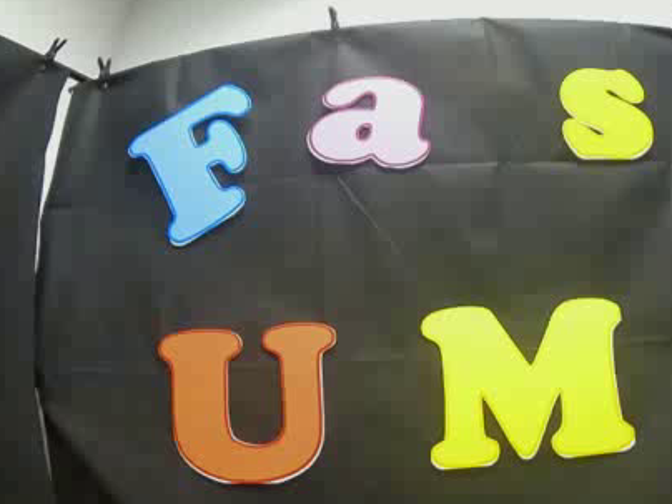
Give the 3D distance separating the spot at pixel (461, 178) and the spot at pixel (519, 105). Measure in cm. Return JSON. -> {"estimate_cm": 22}
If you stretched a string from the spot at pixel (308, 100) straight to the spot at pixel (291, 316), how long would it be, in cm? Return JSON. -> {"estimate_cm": 48}
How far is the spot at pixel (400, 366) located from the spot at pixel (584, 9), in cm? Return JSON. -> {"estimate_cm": 105}
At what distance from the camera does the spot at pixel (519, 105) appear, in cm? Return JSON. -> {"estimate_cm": 94}
